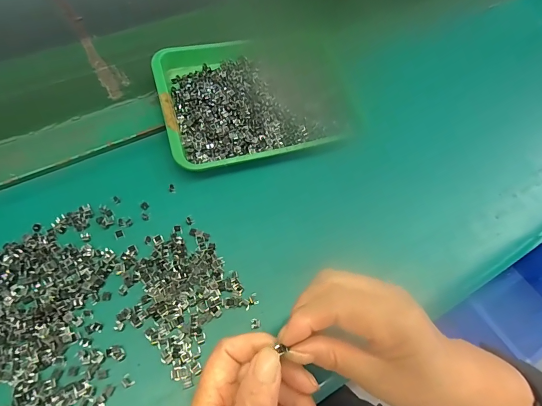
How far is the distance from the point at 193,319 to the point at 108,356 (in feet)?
0.221

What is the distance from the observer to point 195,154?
0.361 metres

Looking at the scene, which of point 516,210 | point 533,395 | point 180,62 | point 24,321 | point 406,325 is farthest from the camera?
point 180,62

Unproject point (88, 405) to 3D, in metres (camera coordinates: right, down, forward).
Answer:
(-0.130, 0.144, 0.245)

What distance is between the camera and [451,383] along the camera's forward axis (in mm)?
207

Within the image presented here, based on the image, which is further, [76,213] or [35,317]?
[76,213]

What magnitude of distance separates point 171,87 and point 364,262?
285 millimetres

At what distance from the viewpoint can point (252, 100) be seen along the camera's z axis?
384 mm

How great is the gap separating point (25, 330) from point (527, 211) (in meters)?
0.469

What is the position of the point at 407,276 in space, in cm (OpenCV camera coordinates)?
(12.5, 6.7, 33.1)

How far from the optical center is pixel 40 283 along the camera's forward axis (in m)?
0.284

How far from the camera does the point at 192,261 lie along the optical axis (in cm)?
30.8

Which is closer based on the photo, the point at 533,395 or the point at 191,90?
the point at 533,395

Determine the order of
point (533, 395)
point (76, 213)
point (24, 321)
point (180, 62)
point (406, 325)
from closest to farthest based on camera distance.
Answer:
point (406, 325), point (533, 395), point (24, 321), point (76, 213), point (180, 62)

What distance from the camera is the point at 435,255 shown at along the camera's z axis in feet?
1.101

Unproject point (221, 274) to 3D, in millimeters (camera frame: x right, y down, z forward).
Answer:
(-43, 62, 305)

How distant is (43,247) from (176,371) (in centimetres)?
15.9

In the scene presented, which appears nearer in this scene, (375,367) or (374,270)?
(375,367)

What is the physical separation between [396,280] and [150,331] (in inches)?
8.68

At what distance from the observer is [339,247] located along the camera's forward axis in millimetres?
368

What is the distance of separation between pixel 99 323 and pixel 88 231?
0.086 metres

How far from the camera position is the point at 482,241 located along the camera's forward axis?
0.353 meters

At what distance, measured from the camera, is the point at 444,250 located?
0.338m
